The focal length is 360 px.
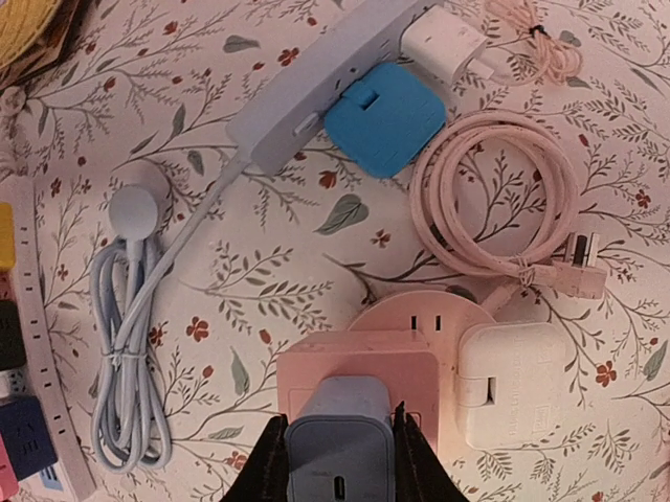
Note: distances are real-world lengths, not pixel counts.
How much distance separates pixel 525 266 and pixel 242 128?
0.174 meters

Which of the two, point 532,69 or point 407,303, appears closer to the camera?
point 407,303

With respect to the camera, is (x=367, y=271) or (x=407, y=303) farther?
(x=367, y=271)

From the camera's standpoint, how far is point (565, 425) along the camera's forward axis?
18.5 centimetres

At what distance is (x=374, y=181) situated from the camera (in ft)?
0.707

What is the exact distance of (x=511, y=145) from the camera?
206 millimetres

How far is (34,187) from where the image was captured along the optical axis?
0.255 meters

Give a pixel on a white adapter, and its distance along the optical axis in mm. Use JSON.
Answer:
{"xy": [512, 392], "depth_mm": 148}

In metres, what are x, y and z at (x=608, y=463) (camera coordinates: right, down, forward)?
(0.199, 0.157, 0.175)

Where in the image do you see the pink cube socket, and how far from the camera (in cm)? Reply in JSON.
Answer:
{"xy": [356, 360], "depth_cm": 11.9}

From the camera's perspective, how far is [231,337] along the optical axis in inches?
8.57

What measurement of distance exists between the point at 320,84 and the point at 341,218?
80 mm

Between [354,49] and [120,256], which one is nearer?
[354,49]

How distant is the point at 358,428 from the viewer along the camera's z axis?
76mm

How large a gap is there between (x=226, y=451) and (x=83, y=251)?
191 millimetres

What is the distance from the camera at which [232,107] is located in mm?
233

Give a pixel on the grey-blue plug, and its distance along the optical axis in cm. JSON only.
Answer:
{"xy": [340, 424], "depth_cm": 7.6}

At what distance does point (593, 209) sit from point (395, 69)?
16.0cm

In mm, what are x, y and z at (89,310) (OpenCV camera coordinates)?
(-197, 49, 235)

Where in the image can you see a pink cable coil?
(492, 198)

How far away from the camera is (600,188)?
196 millimetres
